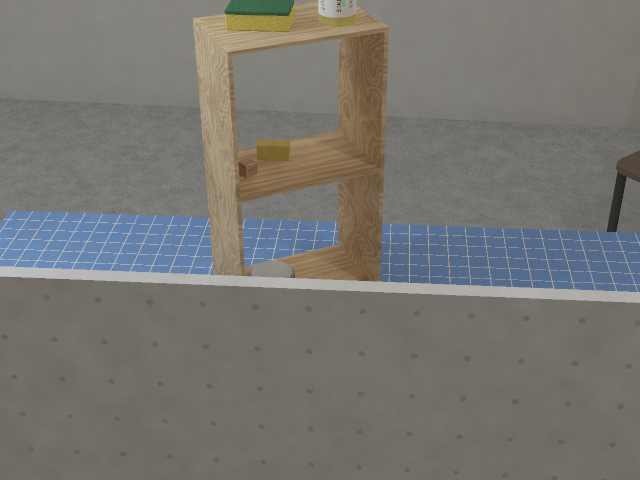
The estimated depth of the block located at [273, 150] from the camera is 1.63 m.
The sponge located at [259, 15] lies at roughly 1.45 m from the camera.
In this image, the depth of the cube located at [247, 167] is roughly 1.57 m.
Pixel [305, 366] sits 1.06 m from the camera.
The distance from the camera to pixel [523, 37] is 3.83 m.
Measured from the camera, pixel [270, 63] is 4.03 m away.
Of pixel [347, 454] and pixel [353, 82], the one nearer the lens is pixel [347, 454].
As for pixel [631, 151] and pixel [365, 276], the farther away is pixel [631, 151].
